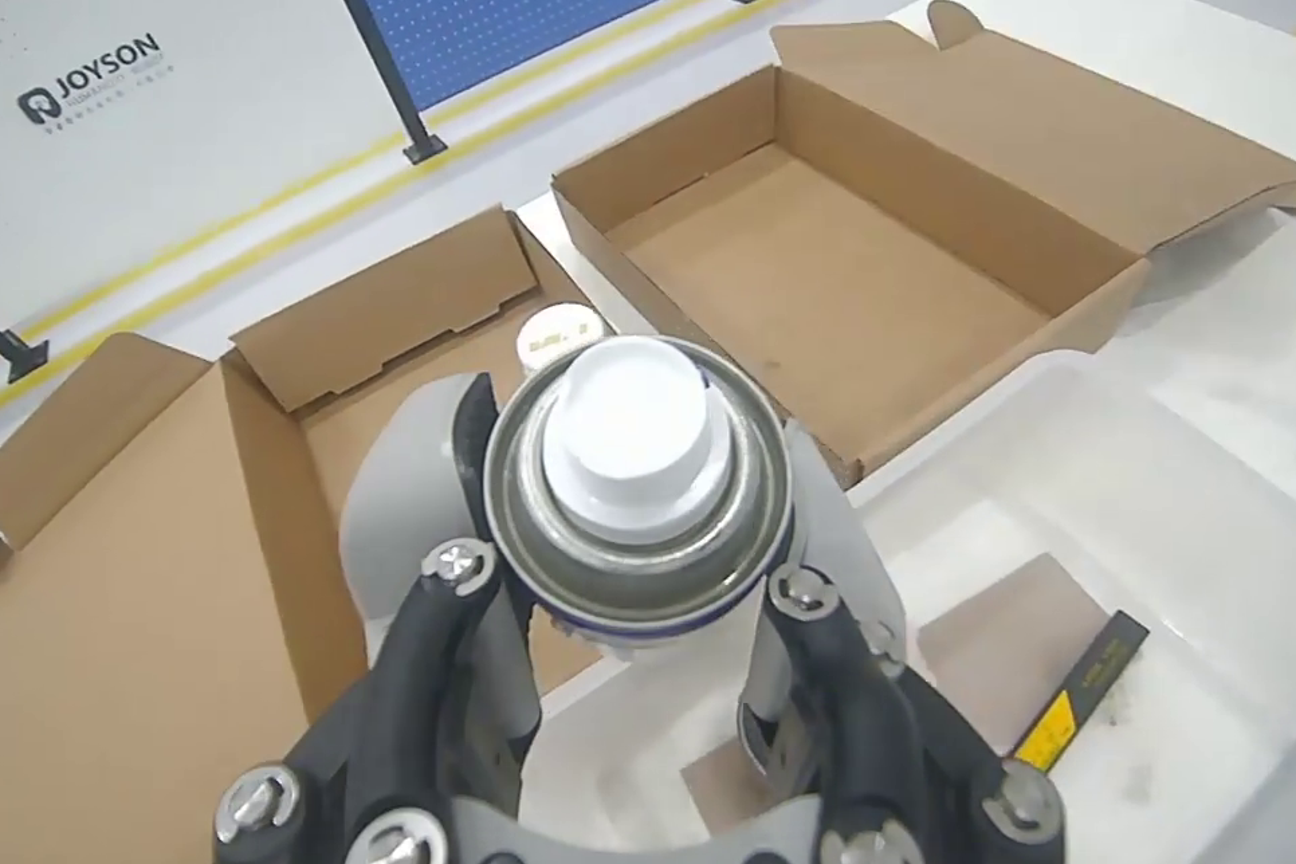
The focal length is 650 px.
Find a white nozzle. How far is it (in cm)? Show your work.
Position in the image: (637, 429)
Endpoints: (636, 337), (636, 542)
Apparent size = 542 - 337 = 205 px
Actual size: about 3.1 cm
Depth = focal length * actual size / apparent size = 650 * 3.1 / 205 = 9.8 cm
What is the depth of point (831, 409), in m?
0.39
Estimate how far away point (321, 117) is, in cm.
209.7
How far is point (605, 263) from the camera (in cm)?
45.4
